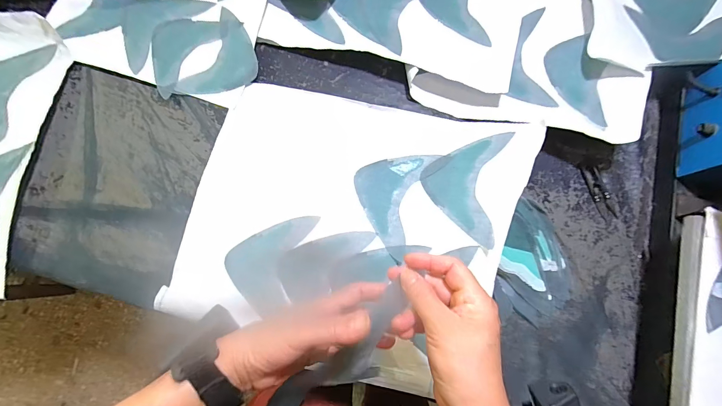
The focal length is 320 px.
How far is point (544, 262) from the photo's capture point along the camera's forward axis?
0.466 m

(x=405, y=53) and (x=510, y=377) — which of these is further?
(x=405, y=53)

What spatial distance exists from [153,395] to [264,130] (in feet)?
1.371

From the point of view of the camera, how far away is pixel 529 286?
1.544ft

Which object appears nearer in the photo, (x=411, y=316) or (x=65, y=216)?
(x=411, y=316)

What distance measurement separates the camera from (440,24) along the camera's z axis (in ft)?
1.842

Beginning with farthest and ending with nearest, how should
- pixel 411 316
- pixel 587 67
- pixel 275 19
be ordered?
pixel 275 19 > pixel 587 67 > pixel 411 316

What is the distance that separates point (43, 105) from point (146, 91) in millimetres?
168

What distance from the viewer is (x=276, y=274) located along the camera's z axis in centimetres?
47.9

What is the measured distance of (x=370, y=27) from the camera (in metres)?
0.565

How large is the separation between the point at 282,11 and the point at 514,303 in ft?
2.031

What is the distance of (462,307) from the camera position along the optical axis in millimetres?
268

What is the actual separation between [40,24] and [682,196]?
104.5cm

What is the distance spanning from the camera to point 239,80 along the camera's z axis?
54.7 cm

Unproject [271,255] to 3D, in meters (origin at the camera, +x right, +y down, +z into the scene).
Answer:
(-0.135, 0.079, 0.484)

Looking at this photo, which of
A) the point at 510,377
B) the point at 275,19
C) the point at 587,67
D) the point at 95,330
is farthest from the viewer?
the point at 95,330

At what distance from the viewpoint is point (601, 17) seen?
0.517 metres

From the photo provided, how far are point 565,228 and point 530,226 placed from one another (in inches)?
3.55

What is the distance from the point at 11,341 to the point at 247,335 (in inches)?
57.68

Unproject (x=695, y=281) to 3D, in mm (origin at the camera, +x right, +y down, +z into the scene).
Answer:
(395, 93, 377)

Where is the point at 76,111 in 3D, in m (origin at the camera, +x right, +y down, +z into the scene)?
(-0.481, -0.155, 0.540)

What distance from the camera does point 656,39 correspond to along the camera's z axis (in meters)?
0.510

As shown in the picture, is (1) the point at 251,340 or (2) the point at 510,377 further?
(2) the point at 510,377
